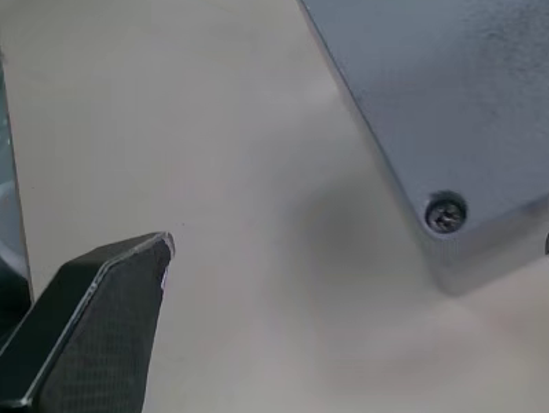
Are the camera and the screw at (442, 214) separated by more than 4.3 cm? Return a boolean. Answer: true
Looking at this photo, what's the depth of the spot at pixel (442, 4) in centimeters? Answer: approximately 11.2 cm
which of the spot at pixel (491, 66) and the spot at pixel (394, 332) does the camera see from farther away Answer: the spot at pixel (394, 332)
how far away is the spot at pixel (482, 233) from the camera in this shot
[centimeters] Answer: approximately 10.1 cm
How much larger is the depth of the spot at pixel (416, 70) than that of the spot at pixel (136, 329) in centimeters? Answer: approximately 2.4 cm
